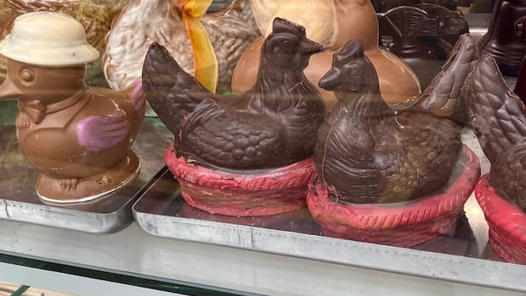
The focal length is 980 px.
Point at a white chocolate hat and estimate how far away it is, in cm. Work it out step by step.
Pixel: (48, 40)
Opposite edges: (5, 37), (96, 49)
Apparent size = √((96 − 5)² + (49 − 37)²) = 92 px
Actual size ≈ 7.3 cm
Distance from the camera = focal length × actual size / apparent size = 980 × 7.3 / 92 = 77.8 cm
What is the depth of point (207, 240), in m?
0.77
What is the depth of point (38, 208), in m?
0.80
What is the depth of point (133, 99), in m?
0.84
